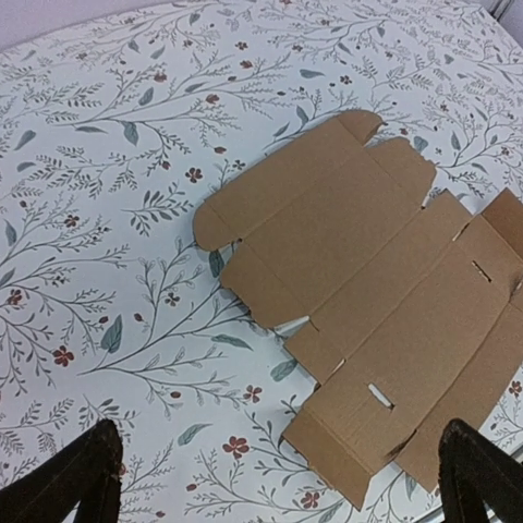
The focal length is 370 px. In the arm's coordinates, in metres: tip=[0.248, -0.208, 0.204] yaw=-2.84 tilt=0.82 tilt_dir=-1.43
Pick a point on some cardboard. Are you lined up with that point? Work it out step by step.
Cardboard: at (422, 304)
Spot straight below the gripper: (239, 413)
Error right in the image ~ 0.169 m
Error up in the image ~ 0.094 m
Image right, in the arm's axes = (cos(yaw), sin(yaw)) = (cos(-2.84), sin(-2.84)) = (-0.955, -0.297)
Image up, in the arm's axes = (-sin(yaw), cos(yaw)) = (0.297, -0.955)
Move = error right * image right + error up * image up = 0.169 * (-0.955, -0.297) + 0.094 * (0.297, -0.955) = (-0.133, -0.140) m
Target = tip + move = (0.248, -0.208) + (-0.133, -0.140) = (0.115, -0.348) m
Length of the move = sqrt((-0.133)**2 + (-0.140)**2) = 0.193 m
Lined up (within 0.02 m)? 0.193 >= 0.02, so no
